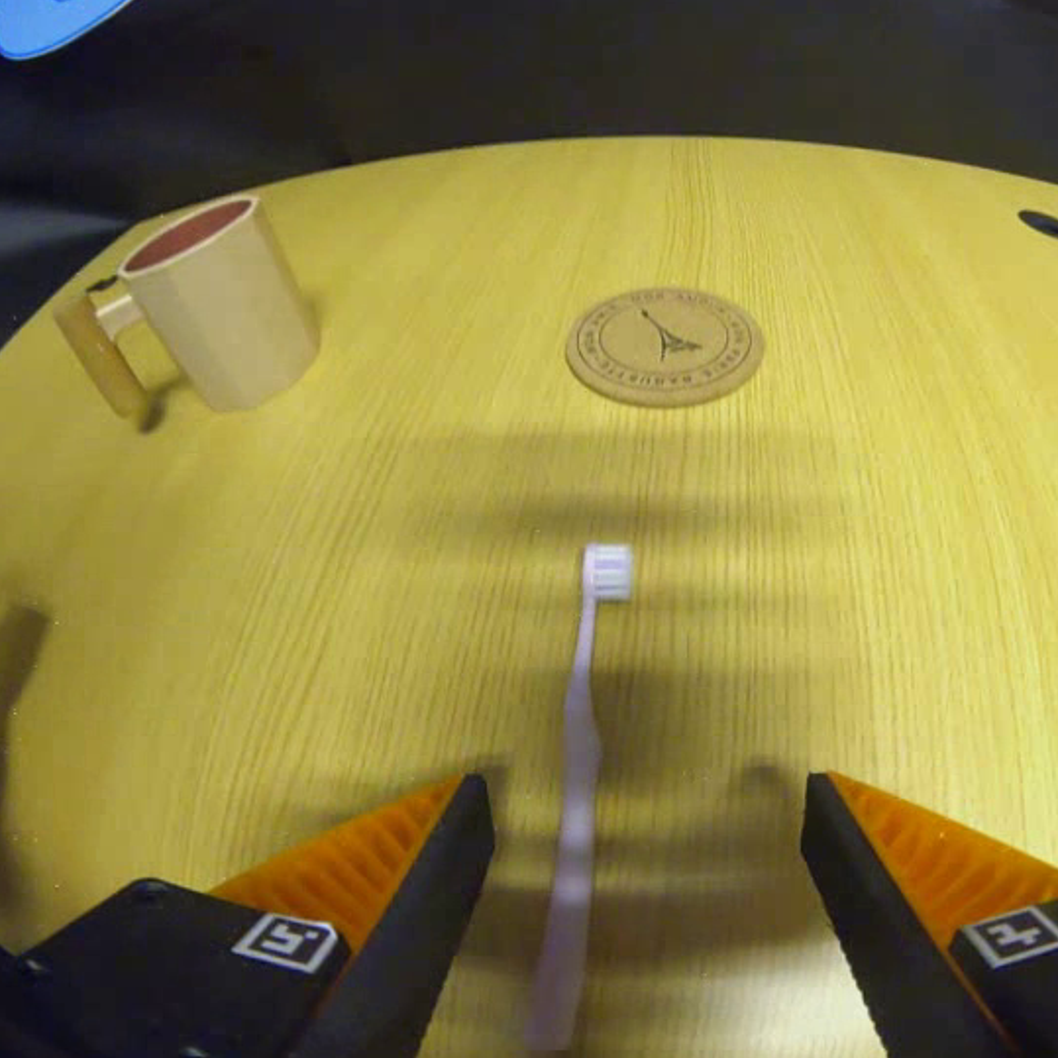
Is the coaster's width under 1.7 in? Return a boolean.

false

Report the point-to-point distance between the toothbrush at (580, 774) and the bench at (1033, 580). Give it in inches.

7.1 in

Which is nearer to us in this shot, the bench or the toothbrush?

the toothbrush

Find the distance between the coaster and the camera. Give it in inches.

11.1 in

